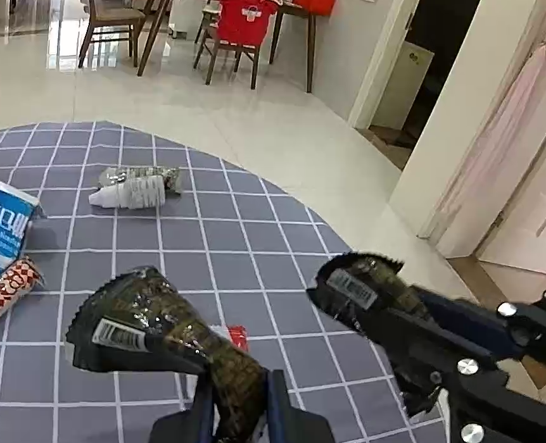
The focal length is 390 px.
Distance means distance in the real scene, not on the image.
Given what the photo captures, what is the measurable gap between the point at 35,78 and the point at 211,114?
4.286 feet

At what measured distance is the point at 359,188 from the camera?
205.9 centimetres

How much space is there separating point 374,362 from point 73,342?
17.0 centimetres

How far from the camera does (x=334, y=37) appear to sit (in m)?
2.909

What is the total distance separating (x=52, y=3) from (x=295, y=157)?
388.8 centimetres

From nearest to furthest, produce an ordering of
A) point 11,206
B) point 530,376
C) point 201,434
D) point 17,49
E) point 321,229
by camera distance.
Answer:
1. point 201,434
2. point 11,206
3. point 321,229
4. point 530,376
5. point 17,49

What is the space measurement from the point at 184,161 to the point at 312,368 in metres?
0.230

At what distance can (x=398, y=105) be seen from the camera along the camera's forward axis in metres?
2.867

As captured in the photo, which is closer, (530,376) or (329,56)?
(530,376)

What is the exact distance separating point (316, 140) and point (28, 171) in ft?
7.275

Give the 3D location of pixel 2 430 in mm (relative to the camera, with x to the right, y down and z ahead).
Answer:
(-126, 94, 130)

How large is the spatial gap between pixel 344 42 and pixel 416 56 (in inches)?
22.12

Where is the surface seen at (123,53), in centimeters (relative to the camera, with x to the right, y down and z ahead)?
(-121.4, -147.6, 293.2)

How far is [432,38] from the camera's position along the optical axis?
250.4 centimetres

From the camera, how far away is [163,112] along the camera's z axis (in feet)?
7.050

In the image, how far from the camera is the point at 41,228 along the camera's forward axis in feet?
0.795

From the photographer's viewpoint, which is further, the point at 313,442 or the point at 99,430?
the point at 99,430

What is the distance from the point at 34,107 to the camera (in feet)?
6.158

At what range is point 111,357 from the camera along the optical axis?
0.368 ft

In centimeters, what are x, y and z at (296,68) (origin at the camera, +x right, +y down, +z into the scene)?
(22.7, -139.0, 332.9)

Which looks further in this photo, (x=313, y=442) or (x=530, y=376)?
(x=530, y=376)

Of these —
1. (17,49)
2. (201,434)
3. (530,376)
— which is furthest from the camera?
(17,49)

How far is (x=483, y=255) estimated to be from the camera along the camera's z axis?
6.124 feet
